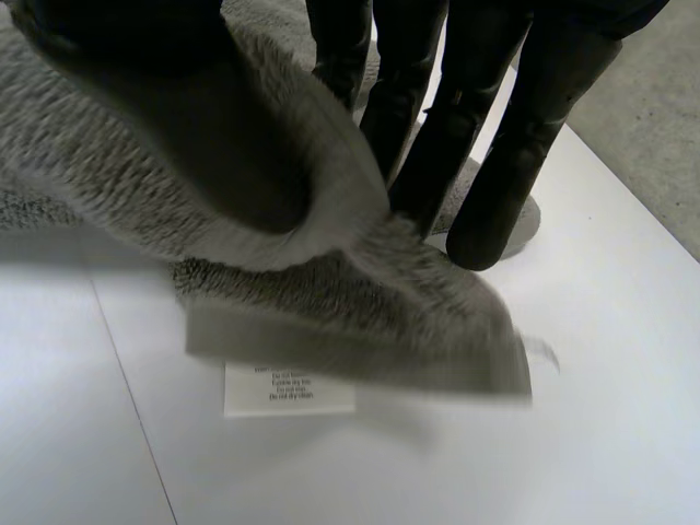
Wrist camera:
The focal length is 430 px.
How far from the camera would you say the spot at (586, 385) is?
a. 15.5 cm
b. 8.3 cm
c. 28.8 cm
c.

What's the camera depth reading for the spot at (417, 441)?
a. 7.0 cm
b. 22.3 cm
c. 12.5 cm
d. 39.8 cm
b.

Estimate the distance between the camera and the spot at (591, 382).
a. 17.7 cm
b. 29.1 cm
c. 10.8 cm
b.

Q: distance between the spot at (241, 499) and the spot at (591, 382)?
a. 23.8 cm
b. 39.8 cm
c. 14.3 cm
a.

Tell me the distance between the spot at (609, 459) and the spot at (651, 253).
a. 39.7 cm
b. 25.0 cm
b.

